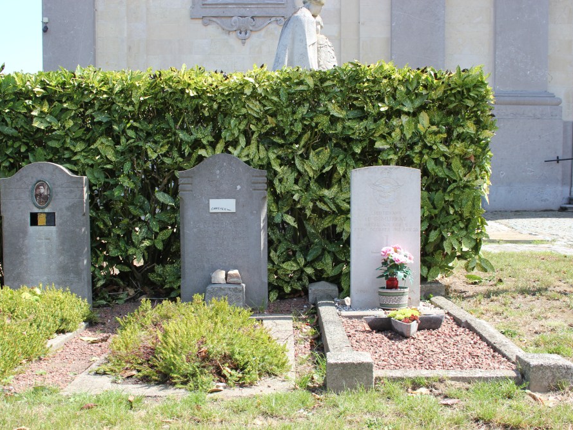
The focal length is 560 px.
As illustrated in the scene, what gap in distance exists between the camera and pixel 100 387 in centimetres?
390

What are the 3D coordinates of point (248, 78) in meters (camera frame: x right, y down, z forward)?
(-0.45, -1.60, 6.56)

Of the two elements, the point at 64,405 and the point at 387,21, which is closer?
the point at 64,405

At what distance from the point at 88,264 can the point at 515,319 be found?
4.67 m

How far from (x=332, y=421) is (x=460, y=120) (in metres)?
4.49

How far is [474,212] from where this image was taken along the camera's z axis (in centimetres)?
680

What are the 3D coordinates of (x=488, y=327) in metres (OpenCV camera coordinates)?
(1.84, 1.03, 5.11)

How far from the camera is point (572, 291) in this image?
6.81 meters

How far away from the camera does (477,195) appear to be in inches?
268

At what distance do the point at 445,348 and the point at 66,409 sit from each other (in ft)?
9.80

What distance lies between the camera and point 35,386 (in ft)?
12.8

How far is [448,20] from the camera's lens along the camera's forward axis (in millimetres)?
15249

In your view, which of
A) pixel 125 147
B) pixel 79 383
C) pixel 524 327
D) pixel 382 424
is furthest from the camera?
pixel 125 147

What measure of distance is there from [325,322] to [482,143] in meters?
3.13

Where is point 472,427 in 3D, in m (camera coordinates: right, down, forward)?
(1.10, 1.26, 3.32)

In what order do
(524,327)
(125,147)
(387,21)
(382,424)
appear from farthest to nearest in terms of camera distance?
1. (387,21)
2. (125,147)
3. (524,327)
4. (382,424)

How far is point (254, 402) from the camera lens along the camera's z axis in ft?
11.9

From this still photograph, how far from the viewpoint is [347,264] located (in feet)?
22.6

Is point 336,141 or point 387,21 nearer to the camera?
point 336,141

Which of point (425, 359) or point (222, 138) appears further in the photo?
point (222, 138)

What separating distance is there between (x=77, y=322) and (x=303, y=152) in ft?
10.5

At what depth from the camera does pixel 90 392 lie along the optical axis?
3.81m

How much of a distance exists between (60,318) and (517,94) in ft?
44.6
